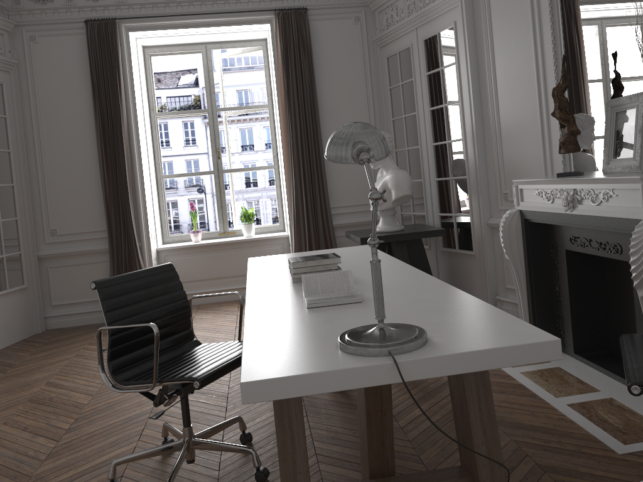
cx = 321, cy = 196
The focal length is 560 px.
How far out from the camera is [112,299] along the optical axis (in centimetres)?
239

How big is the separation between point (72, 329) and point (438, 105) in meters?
4.25

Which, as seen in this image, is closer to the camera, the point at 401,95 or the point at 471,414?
the point at 471,414

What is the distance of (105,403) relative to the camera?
346 cm

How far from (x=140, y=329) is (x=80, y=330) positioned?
3557 millimetres

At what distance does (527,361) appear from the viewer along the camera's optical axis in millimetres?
1552

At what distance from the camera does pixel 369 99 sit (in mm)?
6143

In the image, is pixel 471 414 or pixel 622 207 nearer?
pixel 471 414

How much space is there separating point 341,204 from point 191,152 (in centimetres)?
412

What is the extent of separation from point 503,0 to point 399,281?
2.75 metres

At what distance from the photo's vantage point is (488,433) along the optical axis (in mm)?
1852

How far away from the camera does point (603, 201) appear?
2.84 meters

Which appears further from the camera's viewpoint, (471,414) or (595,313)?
(595,313)

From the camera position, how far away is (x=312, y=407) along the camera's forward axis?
311 cm

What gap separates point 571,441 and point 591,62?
2215 millimetres

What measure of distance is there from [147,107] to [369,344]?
5.45 metres

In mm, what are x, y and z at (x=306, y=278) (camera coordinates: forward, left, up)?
(2445, 65, -366)

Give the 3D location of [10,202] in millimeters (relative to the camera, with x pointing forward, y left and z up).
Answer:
(5370, 3010, -62)

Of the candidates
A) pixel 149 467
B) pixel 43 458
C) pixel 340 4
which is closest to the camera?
pixel 149 467

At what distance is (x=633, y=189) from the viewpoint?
2.62 meters

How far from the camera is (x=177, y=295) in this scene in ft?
8.86

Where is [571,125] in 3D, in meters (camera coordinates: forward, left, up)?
(3.39, -1.53, 0.43)

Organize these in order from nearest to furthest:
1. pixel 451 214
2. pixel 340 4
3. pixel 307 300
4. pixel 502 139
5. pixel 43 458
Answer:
pixel 307 300
pixel 43 458
pixel 502 139
pixel 451 214
pixel 340 4
